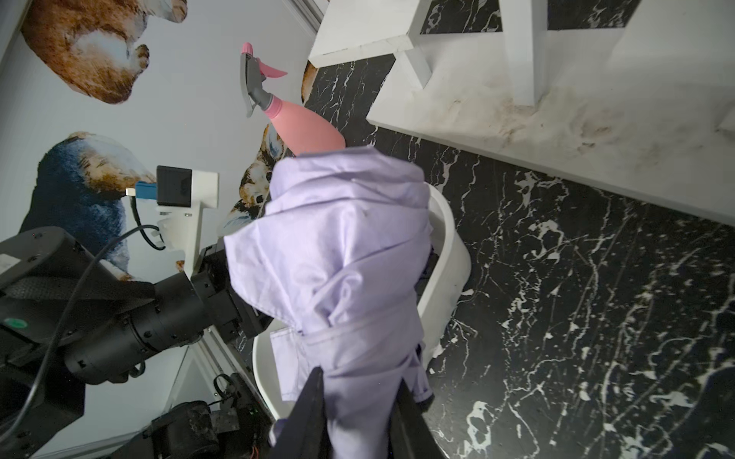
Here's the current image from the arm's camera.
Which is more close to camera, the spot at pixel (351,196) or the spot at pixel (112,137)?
the spot at pixel (351,196)
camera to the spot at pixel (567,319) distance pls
24.5 centimeters
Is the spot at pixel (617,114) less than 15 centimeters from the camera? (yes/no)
no
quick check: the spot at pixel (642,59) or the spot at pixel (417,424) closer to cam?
the spot at pixel (417,424)
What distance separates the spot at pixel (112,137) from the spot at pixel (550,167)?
66.5 centimeters
